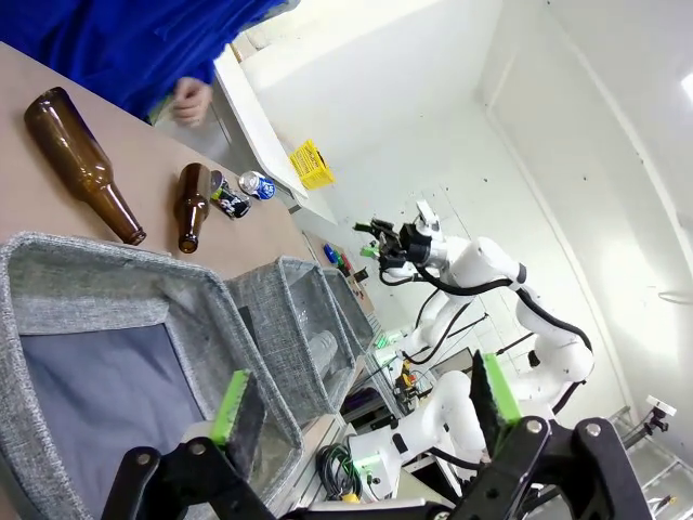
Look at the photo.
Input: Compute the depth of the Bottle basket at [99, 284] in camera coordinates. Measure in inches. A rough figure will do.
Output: around 12 in
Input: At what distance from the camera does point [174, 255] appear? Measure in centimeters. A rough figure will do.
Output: around 48 cm
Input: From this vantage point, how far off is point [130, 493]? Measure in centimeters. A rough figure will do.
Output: around 7 cm
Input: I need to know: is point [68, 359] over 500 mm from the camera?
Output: no
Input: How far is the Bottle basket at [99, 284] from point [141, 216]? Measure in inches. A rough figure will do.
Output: around 7 in
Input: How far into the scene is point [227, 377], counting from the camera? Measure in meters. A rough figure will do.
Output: around 0.41 m
